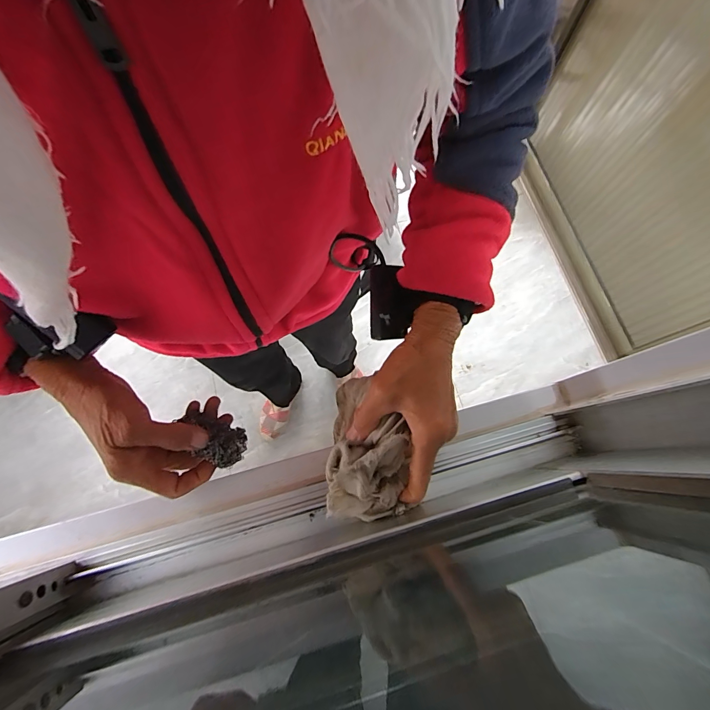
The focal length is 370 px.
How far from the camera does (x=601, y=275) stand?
52.18 inches

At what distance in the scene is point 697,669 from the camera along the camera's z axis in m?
1.201

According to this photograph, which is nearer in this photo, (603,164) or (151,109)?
(151,109)

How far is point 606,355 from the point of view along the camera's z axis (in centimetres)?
133.7

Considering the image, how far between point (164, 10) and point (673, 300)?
144.6 cm

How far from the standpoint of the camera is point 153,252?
22.4 centimetres

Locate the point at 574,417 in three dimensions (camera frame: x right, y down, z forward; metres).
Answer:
(0.206, 0.059, 0.346)

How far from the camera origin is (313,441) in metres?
1.286

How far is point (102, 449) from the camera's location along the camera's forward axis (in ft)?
0.906

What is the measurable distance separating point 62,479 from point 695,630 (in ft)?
6.971

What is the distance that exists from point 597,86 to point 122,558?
5.523 ft

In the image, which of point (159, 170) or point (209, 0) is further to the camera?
point (159, 170)

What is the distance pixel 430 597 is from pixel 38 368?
13.49 inches

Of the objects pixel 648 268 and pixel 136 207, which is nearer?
pixel 136 207

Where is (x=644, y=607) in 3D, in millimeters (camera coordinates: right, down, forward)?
(1025, 895, 1310)

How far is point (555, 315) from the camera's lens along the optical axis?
54.66 inches

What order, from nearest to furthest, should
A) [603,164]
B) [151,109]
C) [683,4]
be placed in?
1. [151,109]
2. [683,4]
3. [603,164]

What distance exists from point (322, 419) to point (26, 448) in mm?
1016

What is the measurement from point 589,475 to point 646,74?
139.2cm

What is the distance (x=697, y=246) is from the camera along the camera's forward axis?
104.9cm

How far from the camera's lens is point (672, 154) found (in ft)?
3.501

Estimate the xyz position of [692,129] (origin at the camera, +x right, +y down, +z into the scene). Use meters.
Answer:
(0.921, -0.613, 1.009)

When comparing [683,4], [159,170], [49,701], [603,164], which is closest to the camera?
[159,170]
